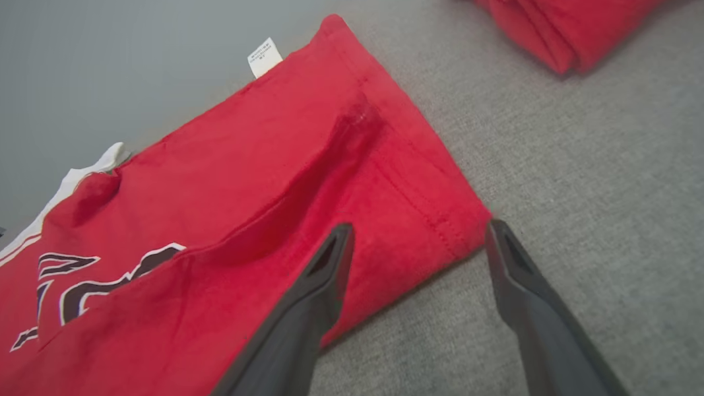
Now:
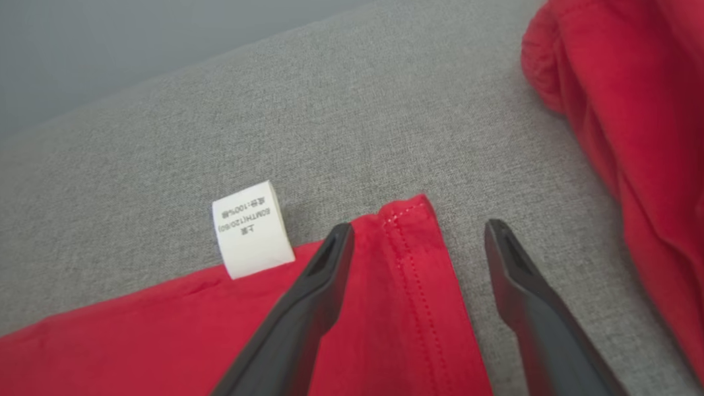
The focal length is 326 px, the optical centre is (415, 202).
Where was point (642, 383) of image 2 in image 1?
[518, 85]
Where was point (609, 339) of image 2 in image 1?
[498, 75]
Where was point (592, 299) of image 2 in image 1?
[488, 63]
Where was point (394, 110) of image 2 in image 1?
[366, 34]
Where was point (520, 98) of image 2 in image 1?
[443, 1]
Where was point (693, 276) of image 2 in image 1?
[522, 8]
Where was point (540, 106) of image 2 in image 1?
[455, 0]
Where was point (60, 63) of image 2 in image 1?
[126, 128]
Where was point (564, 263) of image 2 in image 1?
[471, 55]
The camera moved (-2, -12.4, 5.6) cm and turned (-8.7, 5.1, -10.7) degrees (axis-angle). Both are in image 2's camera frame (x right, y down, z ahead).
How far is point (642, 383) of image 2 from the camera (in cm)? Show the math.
In image 1: (518, 85)
Lens distortion: small
Corrected for the turn = (518, 85) rotated by (8.7, -5.1, 10.7) degrees = (518, 50)
Parallax in y = 50 - 383 = -333 px
Pixels from centre = 50 - 202 = -152 px
Depth = (focal length * move down - pixels from centre * move ahead) / parallax = (326 * (-12.4) - (-152) * 5.6) / (-333) = (-4042.4 - (-851.2)) / (-333) = -3191.2 / (-333) = 9.6 cm
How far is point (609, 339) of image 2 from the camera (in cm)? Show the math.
In image 1: (498, 75)
Lens distortion: small
Corrected for the turn = (498, 75) rotated by (8.7, -5.1, 10.7) degrees = (500, 34)
Parallax in y = 34 - 339 = -305 px
Pixels from centre = 34 - 202 = -168 px
Depth = (focal length * move down - pixels from centre * move ahead) / parallax = (326 * (-12.4) - (-168) * 5.6) / (-305) = (-4042.4 - (-940.8)) / (-305) = -3101.6 / (-305) = 10.2 cm
